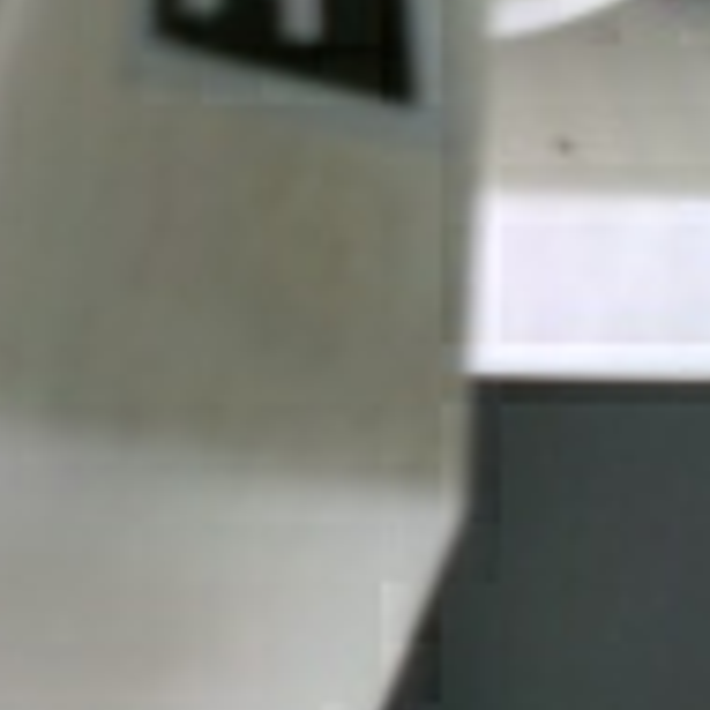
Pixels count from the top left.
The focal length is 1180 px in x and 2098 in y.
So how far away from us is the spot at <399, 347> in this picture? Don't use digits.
eight centimetres
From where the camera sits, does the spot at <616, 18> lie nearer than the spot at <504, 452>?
yes
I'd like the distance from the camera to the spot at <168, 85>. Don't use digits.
eight centimetres
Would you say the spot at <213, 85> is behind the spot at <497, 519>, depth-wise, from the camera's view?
no
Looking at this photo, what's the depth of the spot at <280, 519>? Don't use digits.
eight centimetres
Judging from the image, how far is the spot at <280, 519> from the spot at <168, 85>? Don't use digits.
two centimetres
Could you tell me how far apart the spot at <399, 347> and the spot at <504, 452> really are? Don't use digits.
sixteen centimetres
